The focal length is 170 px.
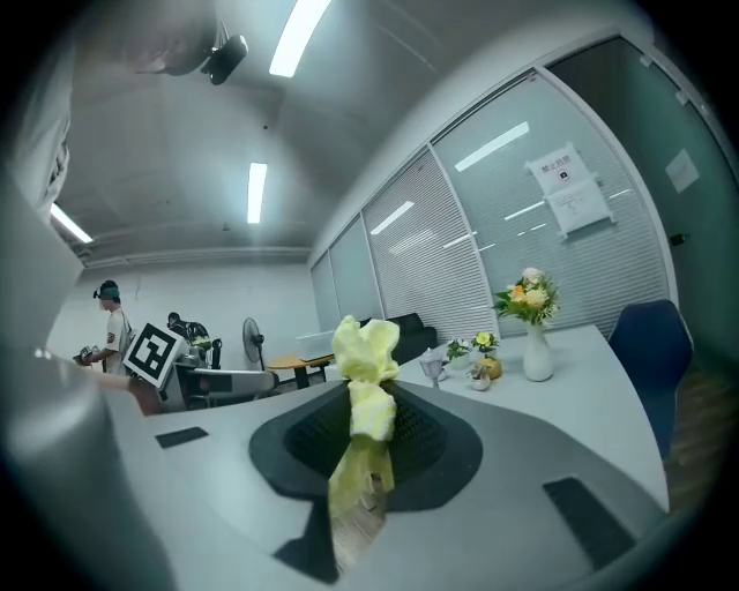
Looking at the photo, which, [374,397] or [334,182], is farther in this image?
[334,182]

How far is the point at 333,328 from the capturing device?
10.103ft

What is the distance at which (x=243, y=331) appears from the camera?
2635 mm

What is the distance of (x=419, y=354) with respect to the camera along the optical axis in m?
1.286

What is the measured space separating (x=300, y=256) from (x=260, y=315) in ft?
5.234

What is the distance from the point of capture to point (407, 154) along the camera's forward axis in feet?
4.700

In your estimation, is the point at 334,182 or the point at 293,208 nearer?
the point at 334,182

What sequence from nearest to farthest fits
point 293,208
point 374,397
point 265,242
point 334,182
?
point 374,397, point 334,182, point 293,208, point 265,242

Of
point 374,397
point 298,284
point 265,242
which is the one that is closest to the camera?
point 374,397

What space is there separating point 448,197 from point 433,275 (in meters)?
0.632

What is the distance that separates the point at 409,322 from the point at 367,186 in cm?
169.8

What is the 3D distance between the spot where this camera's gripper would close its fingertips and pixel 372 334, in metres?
0.028

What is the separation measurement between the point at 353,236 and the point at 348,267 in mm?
457

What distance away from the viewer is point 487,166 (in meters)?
0.891

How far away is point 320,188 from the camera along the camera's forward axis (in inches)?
95.41

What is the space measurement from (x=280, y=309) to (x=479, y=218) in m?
3.540

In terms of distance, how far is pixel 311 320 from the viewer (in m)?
3.610

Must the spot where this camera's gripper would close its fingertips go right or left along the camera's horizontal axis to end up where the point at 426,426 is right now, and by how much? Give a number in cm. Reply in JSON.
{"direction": "right", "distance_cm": 3.3}

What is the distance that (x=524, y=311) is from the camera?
1.350 feet

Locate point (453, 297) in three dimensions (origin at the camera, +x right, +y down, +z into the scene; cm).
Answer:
(66.0, 3.7, 124.2)

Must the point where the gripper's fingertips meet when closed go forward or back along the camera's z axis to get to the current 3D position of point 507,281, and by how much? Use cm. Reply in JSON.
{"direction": "forward", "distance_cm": 81.0}

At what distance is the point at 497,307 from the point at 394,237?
1.355m

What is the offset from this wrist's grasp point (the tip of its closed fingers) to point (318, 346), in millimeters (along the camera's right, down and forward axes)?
(-513, 533, 1676)

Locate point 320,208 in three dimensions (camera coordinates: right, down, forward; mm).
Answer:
(-804, -1468, 2804)

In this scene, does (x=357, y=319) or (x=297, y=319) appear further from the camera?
(x=297, y=319)

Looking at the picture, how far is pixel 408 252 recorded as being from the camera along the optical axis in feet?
5.162

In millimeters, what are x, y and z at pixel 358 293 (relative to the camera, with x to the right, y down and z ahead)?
(-107, 18, 2307)
